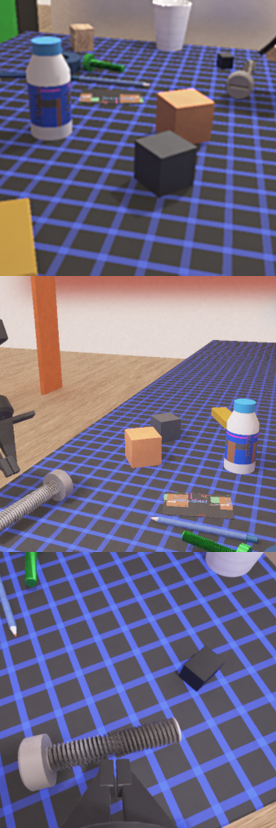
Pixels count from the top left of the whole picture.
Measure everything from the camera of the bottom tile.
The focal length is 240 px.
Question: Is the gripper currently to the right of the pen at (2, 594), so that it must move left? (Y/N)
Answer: Y

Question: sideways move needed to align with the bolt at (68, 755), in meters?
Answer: Probably 0.032 meters to the left.

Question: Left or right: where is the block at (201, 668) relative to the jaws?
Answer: Confirmed: right.

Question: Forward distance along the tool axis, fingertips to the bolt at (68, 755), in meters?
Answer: It's 0.027 meters.

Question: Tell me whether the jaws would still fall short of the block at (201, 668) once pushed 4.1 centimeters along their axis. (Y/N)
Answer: Y

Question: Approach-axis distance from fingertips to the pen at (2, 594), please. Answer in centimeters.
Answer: Approximately 15.9 centimeters.

